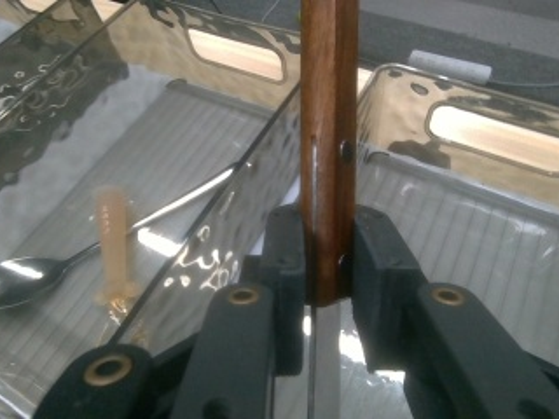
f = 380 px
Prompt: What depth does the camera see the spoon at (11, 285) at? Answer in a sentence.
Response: The spoon at (11, 285) has a depth from the camera of 22.9 cm.

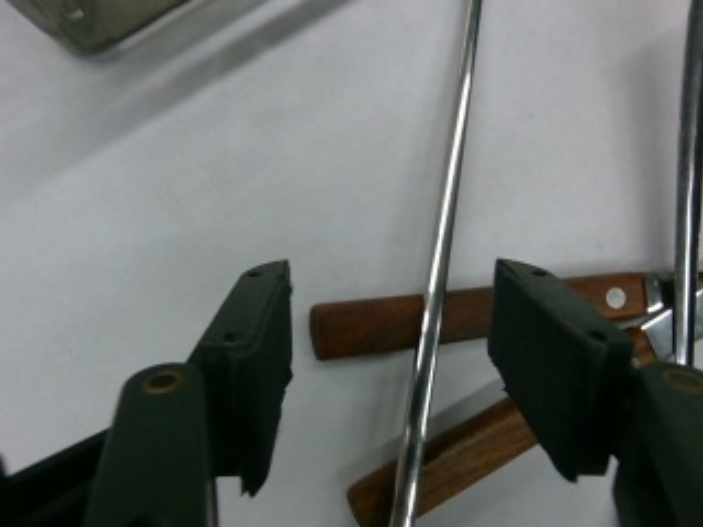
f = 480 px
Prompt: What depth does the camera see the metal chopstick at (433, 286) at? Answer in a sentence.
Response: The metal chopstick at (433, 286) has a depth from the camera of 14.1 cm.

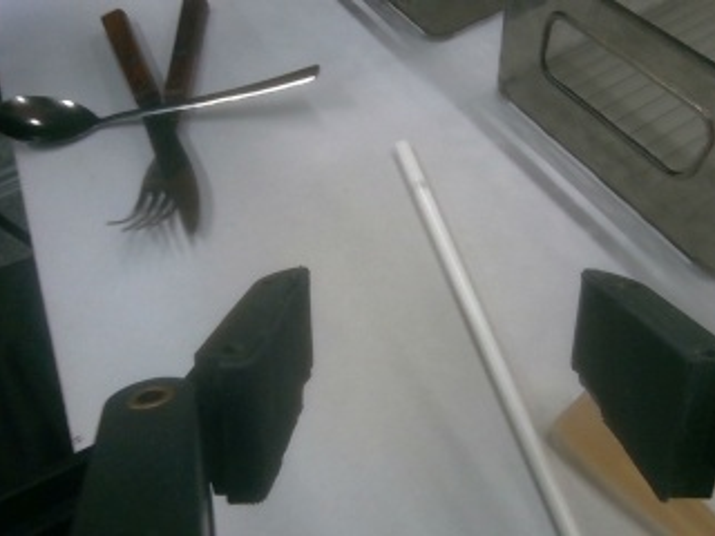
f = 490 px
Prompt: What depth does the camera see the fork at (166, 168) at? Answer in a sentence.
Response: The fork at (166, 168) has a depth from the camera of 25.5 cm.

